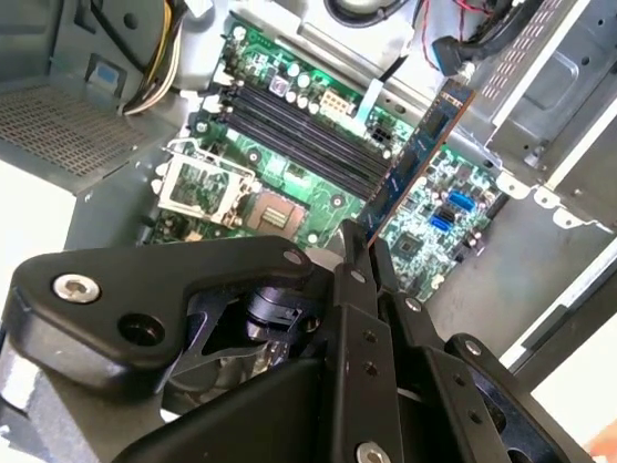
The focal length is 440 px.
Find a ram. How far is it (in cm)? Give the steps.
Position in the image: (421, 150)
Opposite edges: (368, 229), (462, 85)
Apparent span = √((462 - 368)² + (229 - 85)²) = 172 px
Real span ≈ 5.6 cm
Depth = focal length · real span / apparent span = 440 · 5.6 / 172 = 14.3 cm
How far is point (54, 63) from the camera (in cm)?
31.7
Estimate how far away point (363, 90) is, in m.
0.322
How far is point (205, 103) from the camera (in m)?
0.306
